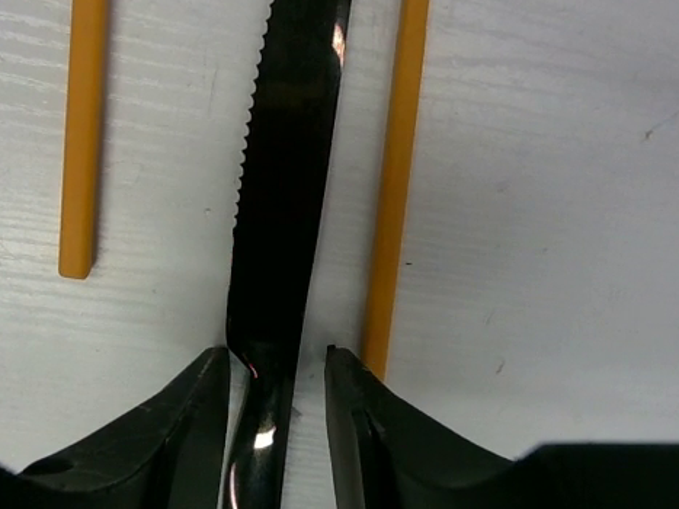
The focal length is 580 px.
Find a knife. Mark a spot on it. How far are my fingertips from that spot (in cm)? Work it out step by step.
Where the fingertips would meet: at (274, 360), depth ≈ 14.9 cm
Knife: at (297, 89), depth ≈ 12.0 cm
Forward = object depth - fingertip depth = 12.0 - 14.9 = -2.9 cm
Right of the fingertips ≈ 0.5 cm
Down from the fingertips ≈ -6.1 cm
Straight-line distance = sqrt(forward^2 + right^2 + down^2) = sqrt((-2.9)^2 + 0.5^2 + (-6.1)^2) = 6.8 cm
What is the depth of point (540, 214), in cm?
13.7
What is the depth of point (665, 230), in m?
0.141
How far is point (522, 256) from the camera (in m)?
0.142
